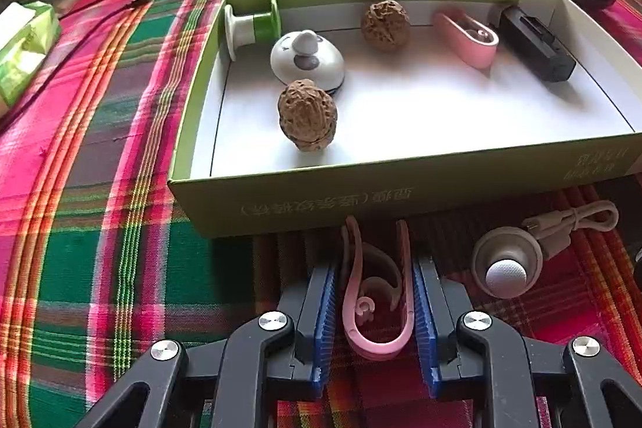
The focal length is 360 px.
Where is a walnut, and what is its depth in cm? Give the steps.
Pixel: (306, 110)
Opposite edges: (307, 79), (307, 150)
Apparent size = 150 - 79 = 71 px
Real size ~ 2.9 cm
Depth = focal length * real size / apparent size = 360 * 2.9 / 71 = 14.7 cm
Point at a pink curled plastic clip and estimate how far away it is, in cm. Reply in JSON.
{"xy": [474, 41], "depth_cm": 19.4}
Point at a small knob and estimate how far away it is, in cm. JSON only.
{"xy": [306, 41], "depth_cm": 17.0}
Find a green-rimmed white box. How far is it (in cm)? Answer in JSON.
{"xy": [432, 131], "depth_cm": 17.0}
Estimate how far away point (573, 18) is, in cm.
21.6
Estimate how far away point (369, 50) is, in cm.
20.9
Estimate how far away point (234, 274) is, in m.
0.121
